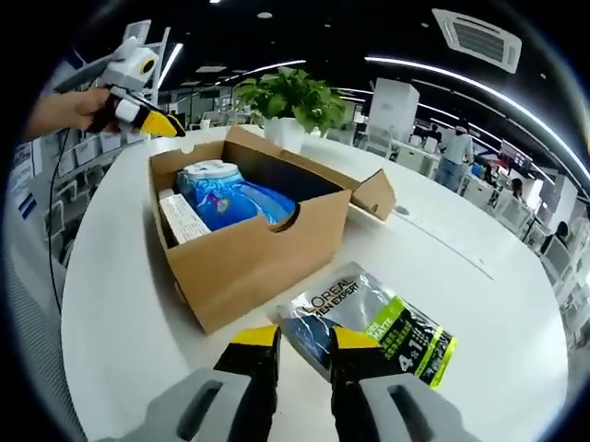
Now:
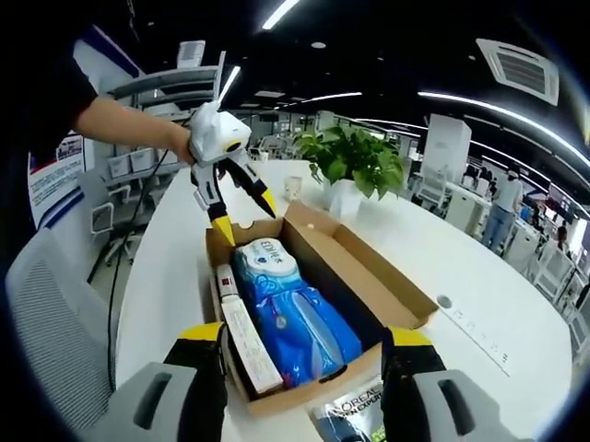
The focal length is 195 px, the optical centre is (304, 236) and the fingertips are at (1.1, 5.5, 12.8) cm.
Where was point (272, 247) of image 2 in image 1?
[214, 162]
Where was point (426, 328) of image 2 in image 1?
[386, 228]
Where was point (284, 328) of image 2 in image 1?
[226, 210]
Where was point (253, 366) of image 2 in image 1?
[186, 237]
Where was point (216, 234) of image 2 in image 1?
[158, 160]
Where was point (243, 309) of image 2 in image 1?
[183, 200]
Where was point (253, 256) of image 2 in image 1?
[195, 168]
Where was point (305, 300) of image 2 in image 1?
[248, 186]
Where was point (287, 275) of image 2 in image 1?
[228, 176]
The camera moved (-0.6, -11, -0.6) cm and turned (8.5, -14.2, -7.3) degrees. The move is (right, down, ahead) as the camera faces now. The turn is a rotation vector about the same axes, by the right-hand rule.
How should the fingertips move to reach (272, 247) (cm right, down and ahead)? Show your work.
In image 1: (214, 162)
Lens distortion: too large to triangulate
Estimated depth ≈ 33.0 cm
Right of the camera = (x - centre x) * depth / focal length = (272 - 304) * 33.0 / 195 = -5.4 cm
Down from the camera = (y - centre y) * depth / focal length = (247 - 236) * 33.0 / 195 = 1.9 cm
From the fingertips = (right, down, depth) - fingertips = (-5.4, 1.9, 33.0) - (1.1, 5.5, 12.8) = (-6.5, -3.6, 20.2) cm
If I closed now, would that point be between the fingertips? no
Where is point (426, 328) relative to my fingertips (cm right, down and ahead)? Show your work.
In image 1: (386, 228)
Lens distortion: too large to triangulate
Estimated depth ≈ 26.6 cm
Right of the camera ≈ 21.4 cm
Down from the camera ≈ 16.1 cm
From the fingertips = (right, down, depth) - fingertips = (21.4, 16.1, 26.6) - (1.1, 5.5, 12.8) = (20.3, 10.6, 13.8) cm
If I closed now, would that point be between the fingertips? no
